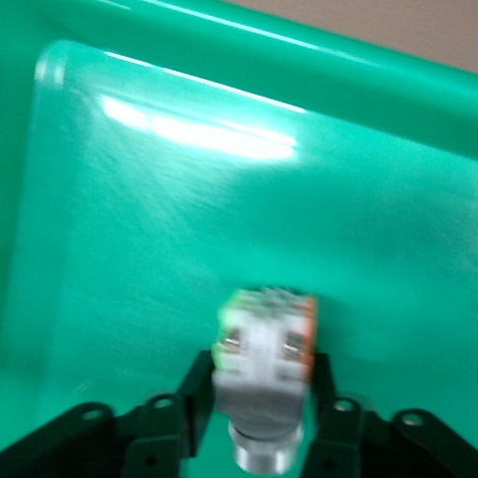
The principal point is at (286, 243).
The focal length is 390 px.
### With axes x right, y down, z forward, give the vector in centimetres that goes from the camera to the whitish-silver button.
-0.7, 3.3, 12.7

